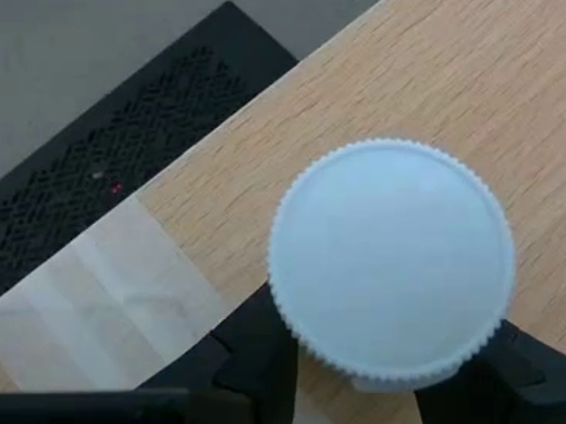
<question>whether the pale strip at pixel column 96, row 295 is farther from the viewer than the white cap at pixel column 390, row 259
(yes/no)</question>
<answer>Yes.</answer>
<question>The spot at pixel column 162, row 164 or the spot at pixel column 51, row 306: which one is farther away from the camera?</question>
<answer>Of the spot at pixel column 162, row 164 and the spot at pixel column 51, row 306, the one with the larger depth is the spot at pixel column 162, row 164.</answer>
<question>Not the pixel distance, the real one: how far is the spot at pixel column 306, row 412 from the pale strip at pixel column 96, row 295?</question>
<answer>The straight-line distance between the spot at pixel column 306, row 412 and the pale strip at pixel column 96, row 295 is 0.051 meters.</answer>
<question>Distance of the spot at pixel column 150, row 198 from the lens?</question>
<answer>The spot at pixel column 150, row 198 appears at a camera distance of 0.115 meters.</answer>
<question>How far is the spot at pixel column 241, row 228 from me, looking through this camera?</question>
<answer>The range from the camera to the spot at pixel column 241, row 228 is 0.113 meters.</answer>
